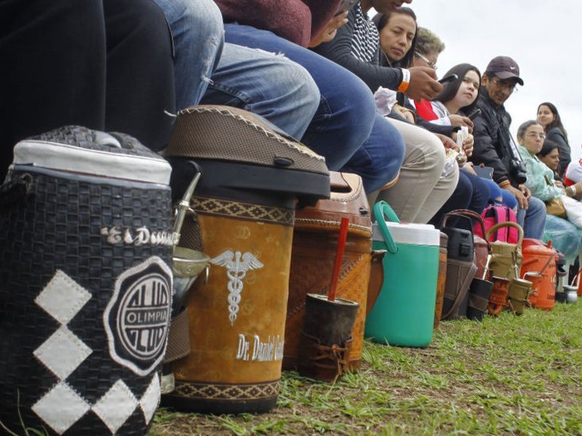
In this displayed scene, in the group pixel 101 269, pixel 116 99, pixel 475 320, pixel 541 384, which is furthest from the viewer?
pixel 475 320

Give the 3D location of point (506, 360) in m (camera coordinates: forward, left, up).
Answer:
(2.30, -0.72, -0.47)

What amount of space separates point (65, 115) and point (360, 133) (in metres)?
1.23

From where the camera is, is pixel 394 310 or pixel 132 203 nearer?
pixel 132 203

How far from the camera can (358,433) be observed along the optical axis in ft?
4.21

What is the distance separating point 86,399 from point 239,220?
0.50 m

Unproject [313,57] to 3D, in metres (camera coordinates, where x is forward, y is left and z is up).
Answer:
(2.07, -0.07, 0.48)

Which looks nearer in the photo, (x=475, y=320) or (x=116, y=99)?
(x=116, y=99)

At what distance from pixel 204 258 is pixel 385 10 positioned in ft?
6.81

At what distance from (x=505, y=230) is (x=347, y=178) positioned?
266 centimetres

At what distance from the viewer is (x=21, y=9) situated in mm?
1051

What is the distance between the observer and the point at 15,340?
2.95 ft

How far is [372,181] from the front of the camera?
2.67m

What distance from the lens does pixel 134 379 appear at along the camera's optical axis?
3.12 ft

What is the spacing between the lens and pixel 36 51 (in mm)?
1032

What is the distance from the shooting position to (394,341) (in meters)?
2.35

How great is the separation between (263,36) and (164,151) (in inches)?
26.5

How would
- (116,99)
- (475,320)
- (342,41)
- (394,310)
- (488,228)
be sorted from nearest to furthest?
(116,99), (394,310), (342,41), (475,320), (488,228)

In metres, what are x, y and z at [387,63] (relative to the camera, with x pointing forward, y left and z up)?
(3.42, -0.48, 0.76)

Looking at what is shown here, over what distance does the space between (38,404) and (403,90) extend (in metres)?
2.37

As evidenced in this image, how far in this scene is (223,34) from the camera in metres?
1.57

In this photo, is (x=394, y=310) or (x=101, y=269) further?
(x=394, y=310)

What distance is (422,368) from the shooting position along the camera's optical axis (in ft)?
6.58
